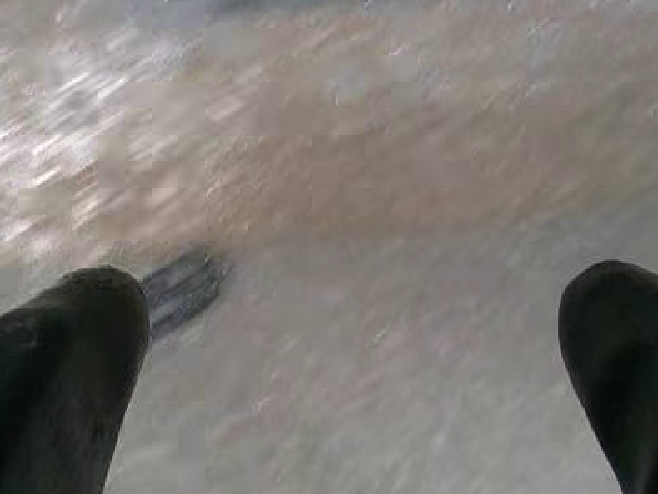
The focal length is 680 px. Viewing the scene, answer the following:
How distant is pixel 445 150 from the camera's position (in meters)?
0.17

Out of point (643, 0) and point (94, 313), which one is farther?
point (643, 0)

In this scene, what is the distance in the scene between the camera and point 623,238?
0.605 feet

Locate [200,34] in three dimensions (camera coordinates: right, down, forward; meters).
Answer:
(-0.031, -0.051, 0.163)

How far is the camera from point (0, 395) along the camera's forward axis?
0.207ft

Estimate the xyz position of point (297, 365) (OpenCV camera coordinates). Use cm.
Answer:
(-0.9, 3.5, 20.0)

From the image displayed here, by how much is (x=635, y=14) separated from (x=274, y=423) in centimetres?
15.1

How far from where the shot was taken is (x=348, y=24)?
163mm

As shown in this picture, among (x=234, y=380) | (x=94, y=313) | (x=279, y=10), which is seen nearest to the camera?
(x=94, y=313)

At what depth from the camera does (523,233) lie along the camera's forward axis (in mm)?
183

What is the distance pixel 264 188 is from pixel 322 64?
34mm

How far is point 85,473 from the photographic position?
0.251 feet

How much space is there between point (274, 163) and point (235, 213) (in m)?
0.02

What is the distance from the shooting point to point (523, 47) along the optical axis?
0.543 feet

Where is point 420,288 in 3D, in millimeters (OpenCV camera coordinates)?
(26, 12, 190)

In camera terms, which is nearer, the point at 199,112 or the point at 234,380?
the point at 199,112

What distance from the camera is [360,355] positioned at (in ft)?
0.66

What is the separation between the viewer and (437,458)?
21.9 centimetres

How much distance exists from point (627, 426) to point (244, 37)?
0.398ft

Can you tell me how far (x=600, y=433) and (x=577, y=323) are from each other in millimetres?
16

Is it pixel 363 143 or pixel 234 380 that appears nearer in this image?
pixel 363 143

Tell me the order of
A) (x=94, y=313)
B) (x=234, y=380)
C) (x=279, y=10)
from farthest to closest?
(x=234, y=380) → (x=279, y=10) → (x=94, y=313)

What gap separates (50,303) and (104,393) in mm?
13
